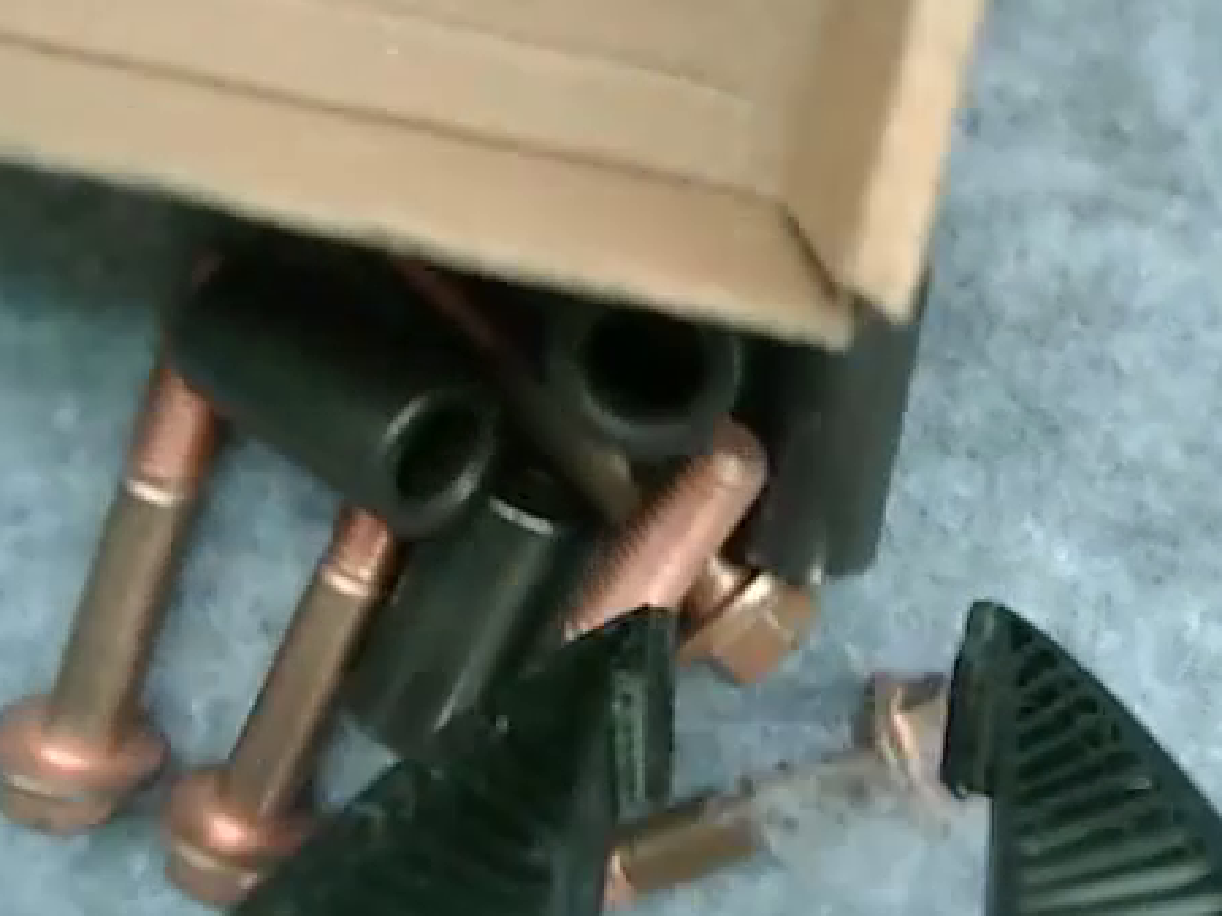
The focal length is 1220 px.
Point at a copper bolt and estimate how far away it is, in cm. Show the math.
Pixel: (237, 811)
Endpoints: (190, 895), (394, 556)
Size in the image = sqrt((394 - 190)^2 + (895 - 556)^2) = 396 px
True size ≈ 5.0 cm
Depth = focal length * true size / size in the image = 1220 * 5.0 / 396 = 15.4 cm
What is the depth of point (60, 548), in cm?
15.3
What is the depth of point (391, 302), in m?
0.13
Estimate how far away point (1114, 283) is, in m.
0.14
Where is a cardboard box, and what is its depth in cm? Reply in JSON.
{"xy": [586, 25], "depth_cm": 12.8}
